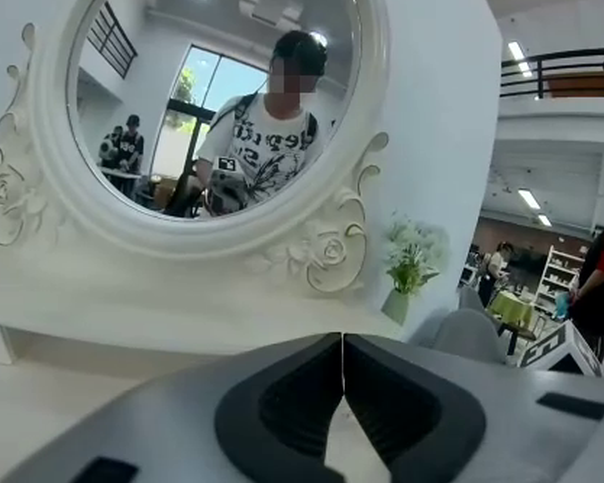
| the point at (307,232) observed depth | 0.349 m |
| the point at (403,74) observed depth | 0.356 m |
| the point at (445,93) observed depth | 0.422 m |
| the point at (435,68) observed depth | 0.386 m |
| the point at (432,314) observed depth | 0.687 m |
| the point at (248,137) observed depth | 0.306 m |
